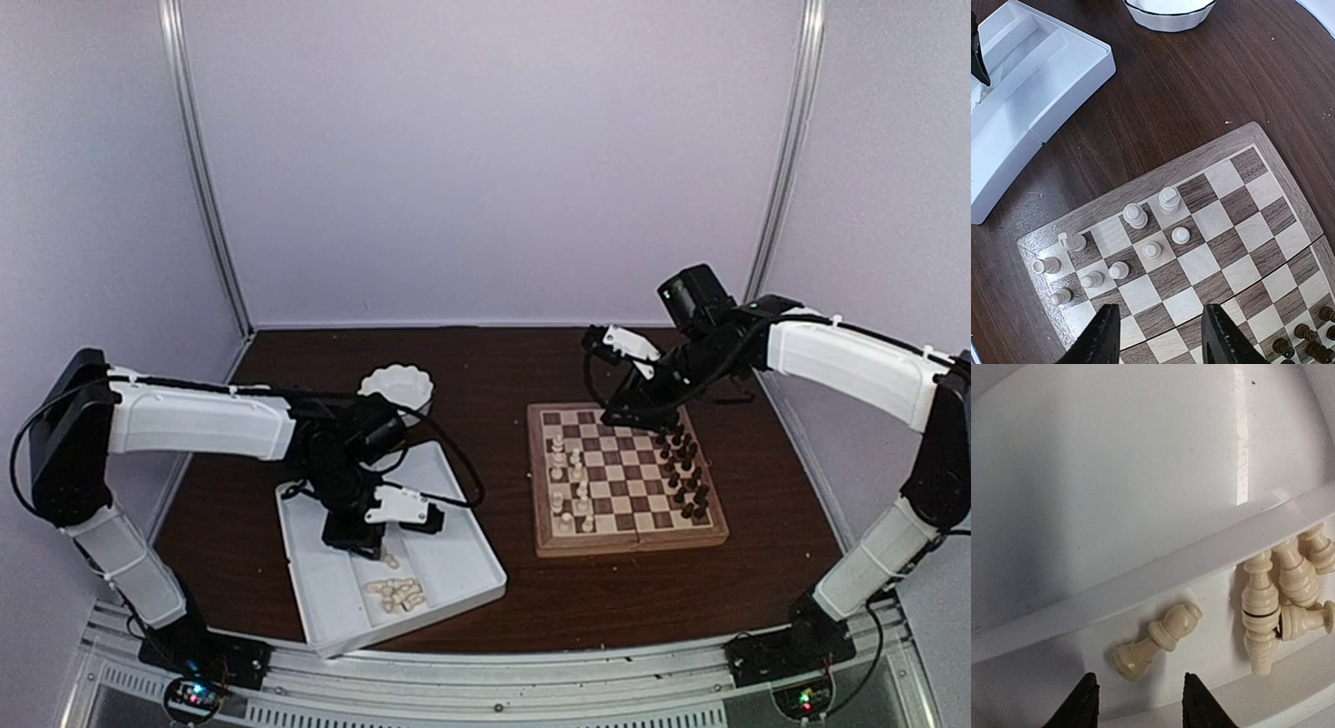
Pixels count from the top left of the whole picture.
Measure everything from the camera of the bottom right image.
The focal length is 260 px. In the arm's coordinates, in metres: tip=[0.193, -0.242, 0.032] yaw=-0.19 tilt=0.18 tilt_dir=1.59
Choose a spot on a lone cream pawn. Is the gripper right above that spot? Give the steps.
Lone cream pawn: at (1155, 641)
Where the gripper would land: (1142, 671)
Gap right in the picture: about 0.005 m
Gap up in the picture: about 0.015 m
Picture right, in the arm's axes = (cos(yaw), sin(yaw)) = (cos(-0.19), sin(-0.19)) = (0.982, -0.189)
Picture up, in the arm's axes = (-sin(yaw), cos(yaw)) = (0.189, 0.982)
Move = gap right * picture right + gap up * picture up = 0.005 * (0.982, -0.189) + 0.015 * (0.189, 0.982) = (0.008, 0.014) m
Goal = tip + move = (0.193, -0.242) + (0.008, 0.014) = (0.201, -0.228) m
Length of the move = sqrt(0.008^2 + 0.014^2) = 0.016 m
Lined up (within 0.02 m)? 0.016 < 0.02, so yes
